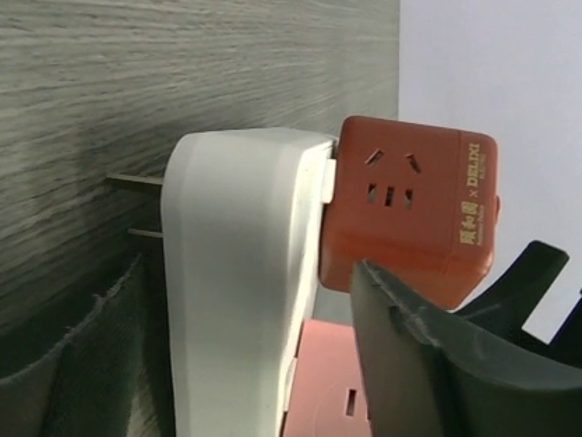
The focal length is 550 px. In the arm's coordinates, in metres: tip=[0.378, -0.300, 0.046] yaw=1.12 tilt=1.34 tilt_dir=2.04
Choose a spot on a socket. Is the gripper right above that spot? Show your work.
Socket: pixel (230, 324)
Going straight down, the gripper lands at: (254, 268)
Error right in the picture ≈ -0.017 m
Error up in the picture ≈ -0.011 m
Picture right, in the arm's axes = (cos(yaw), sin(yaw)) = (cos(1.12), sin(1.12)) = (0.436, 0.900)
Picture up, in the arm's axes = (-sin(yaw), cos(yaw)) = (-0.900, 0.436)
Move = error right × picture right + error up × picture up = -0.017 × (0.436, 0.900) + (-0.011) × (-0.900, 0.436) = (0.002, -0.020) m
Goal = tip + move = (0.378, -0.300) + (0.002, -0.020) = (0.380, -0.320) m
Distance to move = √(0.002² + (-0.020)²) = 0.02010 m
Lined up (within 0.02 m)? 0.02010 ≥ 0.02, so no
